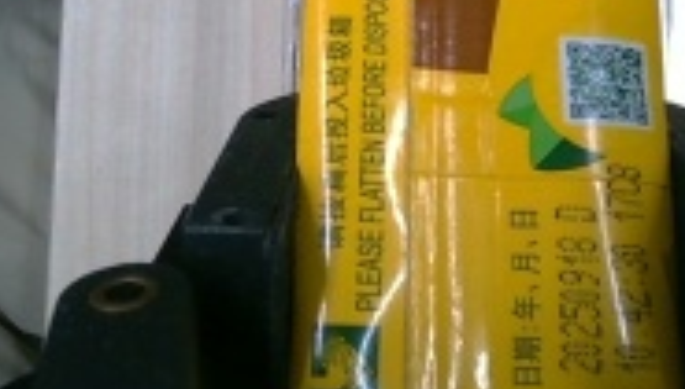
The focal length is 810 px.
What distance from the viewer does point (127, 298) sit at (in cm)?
7.0

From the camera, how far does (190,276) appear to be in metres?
0.07

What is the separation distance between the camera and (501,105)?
0.267 ft

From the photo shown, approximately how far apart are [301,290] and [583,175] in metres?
0.03

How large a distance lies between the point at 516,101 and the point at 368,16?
0.059ft

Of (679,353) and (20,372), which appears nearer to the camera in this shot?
(679,353)

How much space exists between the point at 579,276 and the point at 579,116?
0.053 feet

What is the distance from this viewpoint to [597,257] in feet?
0.27

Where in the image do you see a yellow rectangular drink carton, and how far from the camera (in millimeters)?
(483, 190), 82 millimeters

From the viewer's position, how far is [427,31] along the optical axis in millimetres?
83

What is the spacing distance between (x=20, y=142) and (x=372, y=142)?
288 millimetres

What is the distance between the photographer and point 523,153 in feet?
0.27

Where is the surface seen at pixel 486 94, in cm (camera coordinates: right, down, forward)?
(1.5, -1.0, 8.2)

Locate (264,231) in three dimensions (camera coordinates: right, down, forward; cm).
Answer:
(-0.7, 0.3, 7.2)

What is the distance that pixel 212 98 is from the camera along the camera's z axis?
25.2 centimetres

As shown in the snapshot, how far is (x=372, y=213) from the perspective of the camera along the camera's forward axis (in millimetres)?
83

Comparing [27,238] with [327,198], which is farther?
[27,238]
